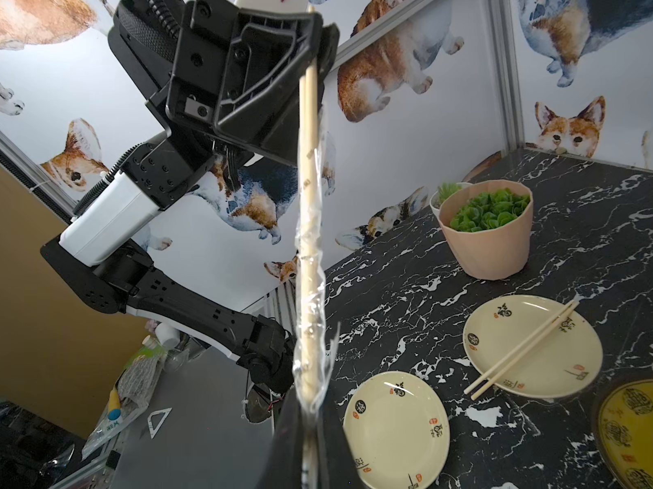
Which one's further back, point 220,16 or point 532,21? Point 532,21.
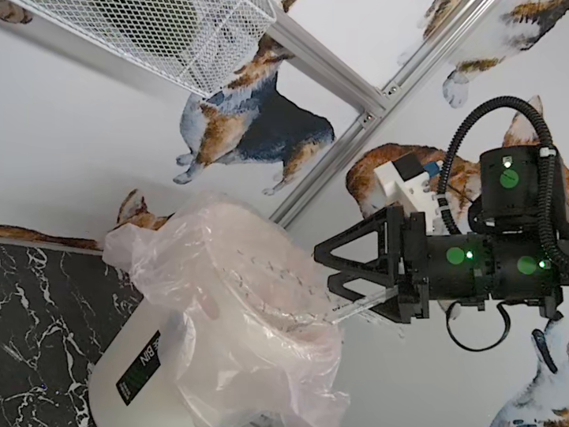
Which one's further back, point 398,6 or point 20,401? Point 398,6.
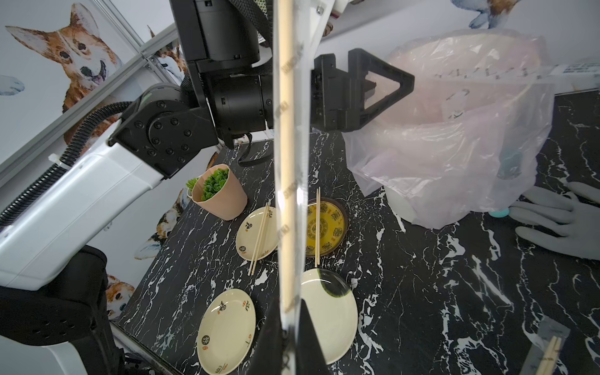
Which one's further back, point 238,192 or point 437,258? Point 238,192.
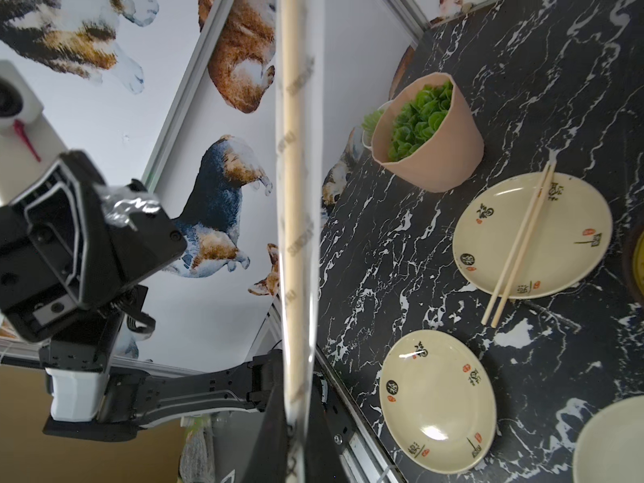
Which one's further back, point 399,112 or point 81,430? Point 399,112.
